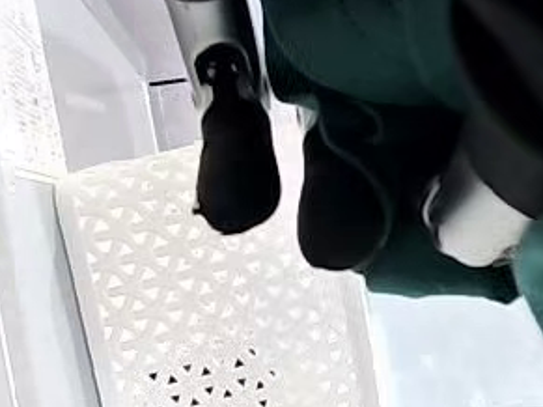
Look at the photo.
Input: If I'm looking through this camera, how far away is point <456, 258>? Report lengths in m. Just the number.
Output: 0.104
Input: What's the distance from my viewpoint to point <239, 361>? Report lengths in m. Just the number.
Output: 0.321
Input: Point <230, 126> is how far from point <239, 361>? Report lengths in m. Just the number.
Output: 0.221
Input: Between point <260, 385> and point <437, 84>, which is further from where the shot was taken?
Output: point <260, 385>
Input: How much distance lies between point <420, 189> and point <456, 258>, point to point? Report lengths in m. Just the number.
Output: 0.014
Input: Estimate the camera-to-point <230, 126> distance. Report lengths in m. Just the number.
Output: 0.123
